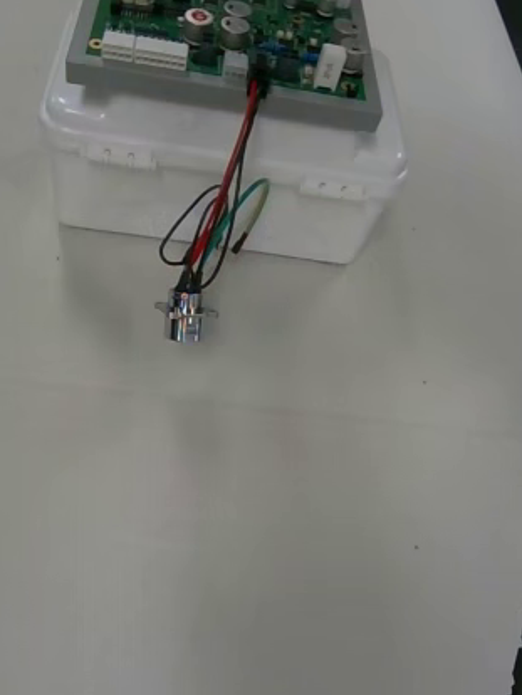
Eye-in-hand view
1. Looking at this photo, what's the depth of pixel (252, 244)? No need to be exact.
about 509 mm
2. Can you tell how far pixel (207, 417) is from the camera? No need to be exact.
about 433 mm
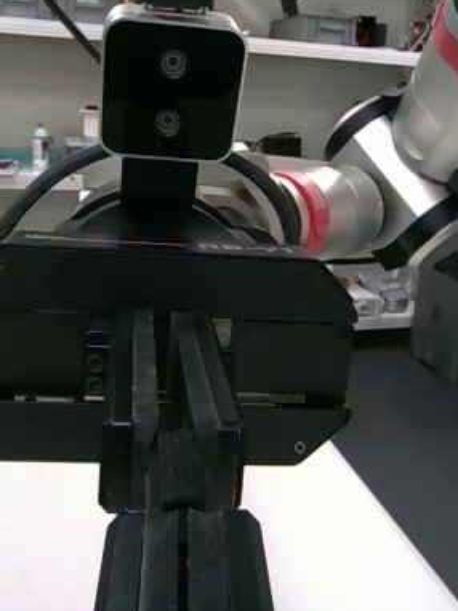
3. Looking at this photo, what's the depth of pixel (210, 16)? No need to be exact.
about 170 mm
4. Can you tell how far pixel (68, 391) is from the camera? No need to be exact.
about 177 mm
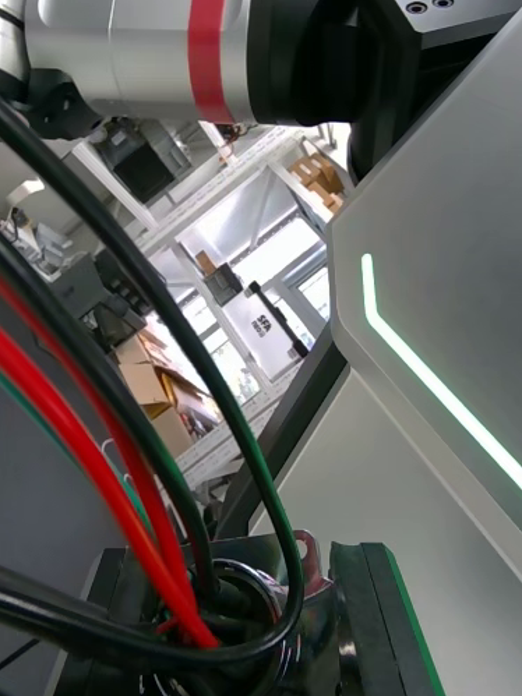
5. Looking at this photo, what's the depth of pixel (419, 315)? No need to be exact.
about 157 mm
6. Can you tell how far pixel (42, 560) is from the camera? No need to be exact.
about 1878 mm
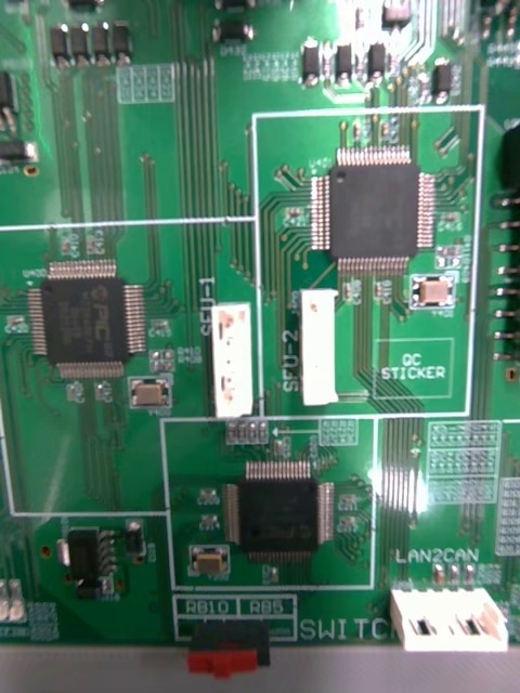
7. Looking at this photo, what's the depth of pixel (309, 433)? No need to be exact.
about 51 mm
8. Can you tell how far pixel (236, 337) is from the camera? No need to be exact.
about 49 mm
